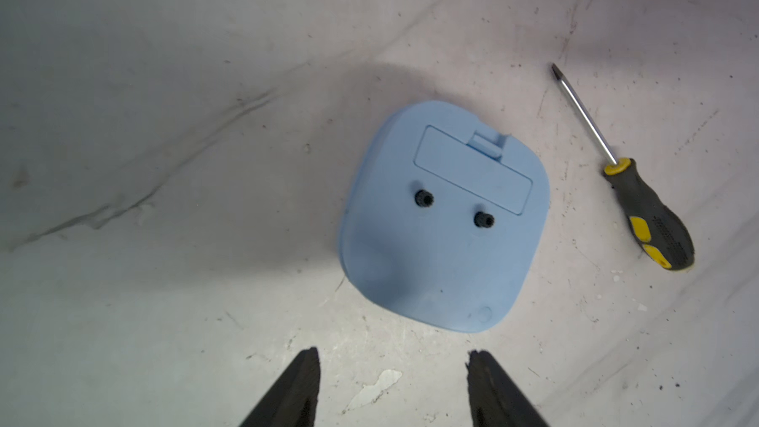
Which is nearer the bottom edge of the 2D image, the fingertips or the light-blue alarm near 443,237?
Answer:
The fingertips are closer to the bottom edge than the light-blue alarm near 443,237.
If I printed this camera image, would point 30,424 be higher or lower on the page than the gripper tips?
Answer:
In the camera image, point 30,424 appears lower than the gripper tips.
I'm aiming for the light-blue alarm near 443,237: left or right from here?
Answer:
It's right for the light-blue alarm near 443,237.
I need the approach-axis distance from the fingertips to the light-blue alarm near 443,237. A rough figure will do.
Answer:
Still 4 centimetres.
